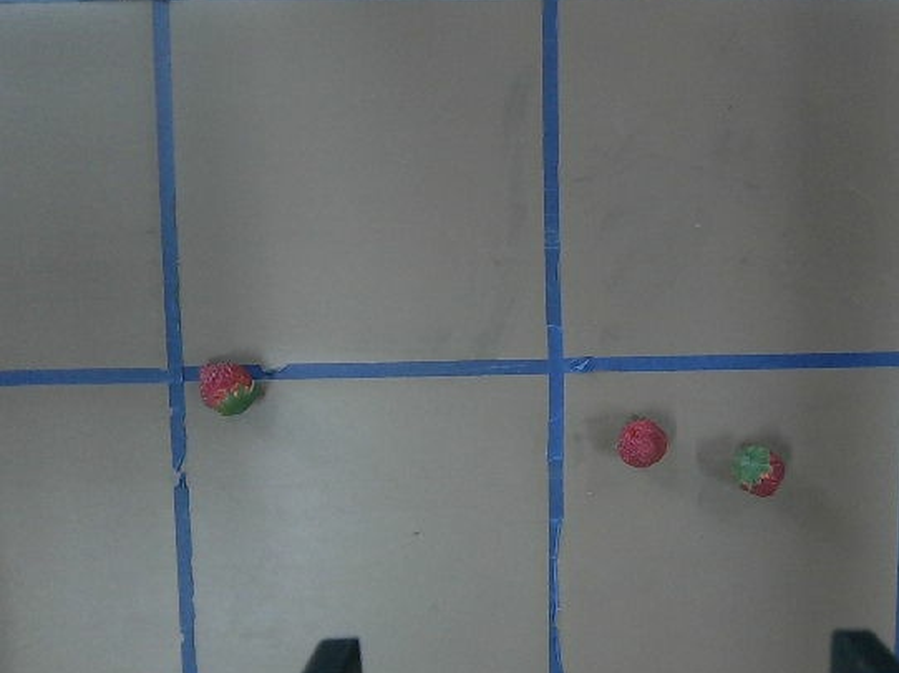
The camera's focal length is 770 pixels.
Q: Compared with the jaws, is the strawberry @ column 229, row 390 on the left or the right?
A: That's left.
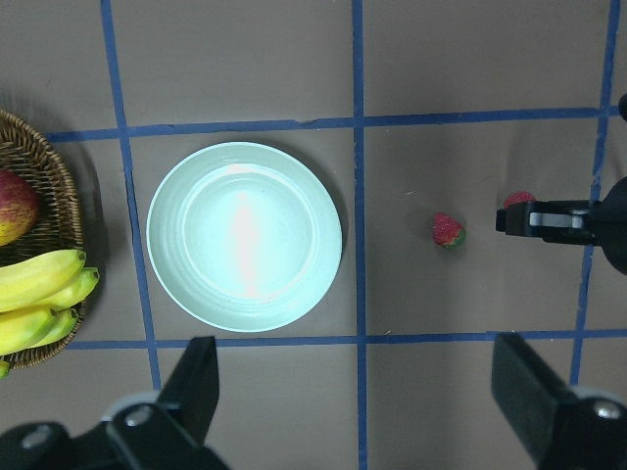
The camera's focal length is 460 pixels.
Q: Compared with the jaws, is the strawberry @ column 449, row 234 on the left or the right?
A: That's right.
